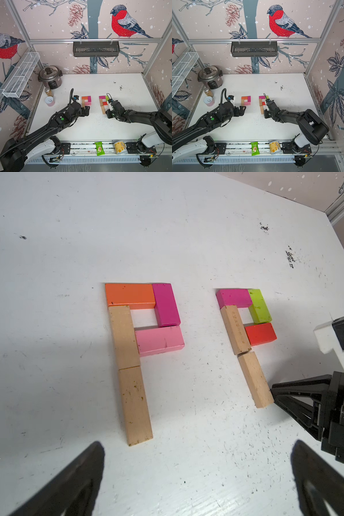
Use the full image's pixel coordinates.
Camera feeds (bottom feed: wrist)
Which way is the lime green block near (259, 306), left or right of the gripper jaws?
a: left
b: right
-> b
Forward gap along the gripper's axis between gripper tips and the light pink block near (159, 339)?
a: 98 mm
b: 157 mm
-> b
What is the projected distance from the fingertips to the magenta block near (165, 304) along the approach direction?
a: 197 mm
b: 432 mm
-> a
